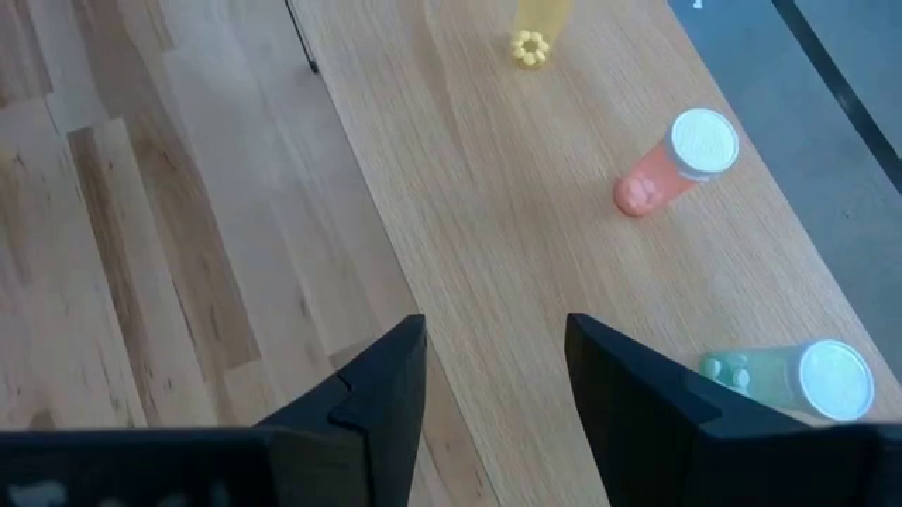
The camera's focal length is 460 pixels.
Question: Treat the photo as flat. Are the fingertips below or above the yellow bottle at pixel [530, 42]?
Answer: The fingertips appear below the yellow bottle at pixel [530, 42] in the photo.

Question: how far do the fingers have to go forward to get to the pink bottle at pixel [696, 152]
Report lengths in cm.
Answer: 7.6 centimetres more.

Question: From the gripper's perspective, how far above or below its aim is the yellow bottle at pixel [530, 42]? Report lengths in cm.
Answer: You need 7.5 centimetres up.

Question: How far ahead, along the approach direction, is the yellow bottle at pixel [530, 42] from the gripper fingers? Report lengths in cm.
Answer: The yellow bottle at pixel [530, 42] is 16.3 centimetres ahead.

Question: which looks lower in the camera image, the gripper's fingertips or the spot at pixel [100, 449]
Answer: The spot at pixel [100, 449] is lower in the camera image.

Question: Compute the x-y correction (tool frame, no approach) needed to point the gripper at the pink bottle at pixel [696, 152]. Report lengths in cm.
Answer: The offset is 7.7 centimetres to the right and 3.2 centimetres up.

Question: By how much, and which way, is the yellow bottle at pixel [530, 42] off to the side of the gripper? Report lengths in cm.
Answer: About 2.5 centimetres to the right.

